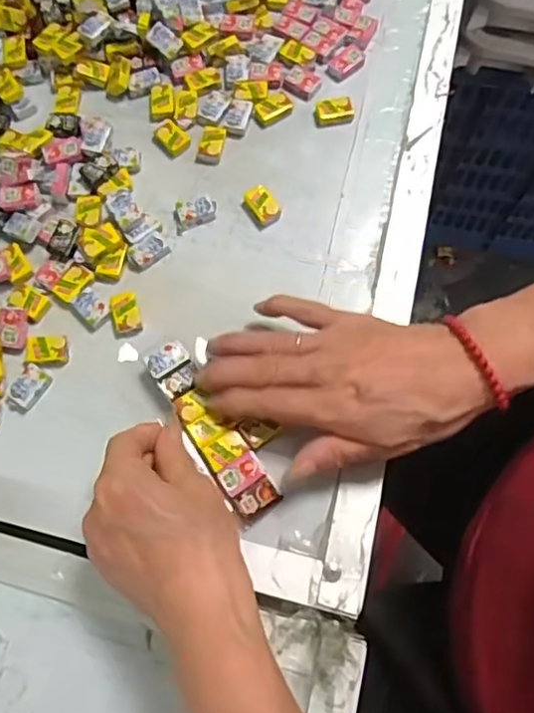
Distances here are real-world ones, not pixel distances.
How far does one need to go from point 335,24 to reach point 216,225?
0.196 meters

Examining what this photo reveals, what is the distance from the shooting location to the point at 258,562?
1.168ft

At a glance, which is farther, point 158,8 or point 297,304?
point 158,8

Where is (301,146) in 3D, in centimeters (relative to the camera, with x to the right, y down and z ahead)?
(2.5, -15.4, 43.8)

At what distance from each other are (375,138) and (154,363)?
0.230 metres

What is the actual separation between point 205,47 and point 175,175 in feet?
0.368

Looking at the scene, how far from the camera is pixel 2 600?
0.349m

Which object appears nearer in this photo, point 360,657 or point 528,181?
point 360,657

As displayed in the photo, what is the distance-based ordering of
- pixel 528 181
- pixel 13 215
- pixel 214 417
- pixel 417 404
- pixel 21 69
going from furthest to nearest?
pixel 528 181, pixel 21 69, pixel 13 215, pixel 214 417, pixel 417 404

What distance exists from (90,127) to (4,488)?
0.255m

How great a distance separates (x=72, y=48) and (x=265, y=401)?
0.311 m

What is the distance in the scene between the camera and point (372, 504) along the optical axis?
363 millimetres

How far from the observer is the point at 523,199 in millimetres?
1060

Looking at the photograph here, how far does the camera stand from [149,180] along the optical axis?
1.413 feet

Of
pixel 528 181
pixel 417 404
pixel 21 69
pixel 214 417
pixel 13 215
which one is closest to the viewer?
pixel 417 404

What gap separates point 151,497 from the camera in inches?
11.37

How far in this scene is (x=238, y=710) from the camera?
0.803 ft

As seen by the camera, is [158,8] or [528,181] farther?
[528,181]

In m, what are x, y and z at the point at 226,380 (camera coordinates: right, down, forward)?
(-0.024, 0.013, 0.350)

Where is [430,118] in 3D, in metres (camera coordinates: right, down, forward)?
(0.119, -0.176, 0.448)

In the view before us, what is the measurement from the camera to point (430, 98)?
45.5cm

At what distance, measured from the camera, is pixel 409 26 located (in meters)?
0.480

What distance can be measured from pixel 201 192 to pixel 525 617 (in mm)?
325
